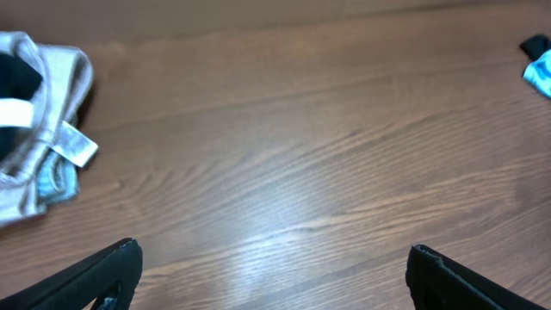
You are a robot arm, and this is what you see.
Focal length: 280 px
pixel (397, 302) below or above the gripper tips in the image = Below
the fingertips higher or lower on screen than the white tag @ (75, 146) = Lower
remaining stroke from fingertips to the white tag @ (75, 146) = 24.8 cm
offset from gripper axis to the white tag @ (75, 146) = Left 25.4 cm; down 7.2 cm
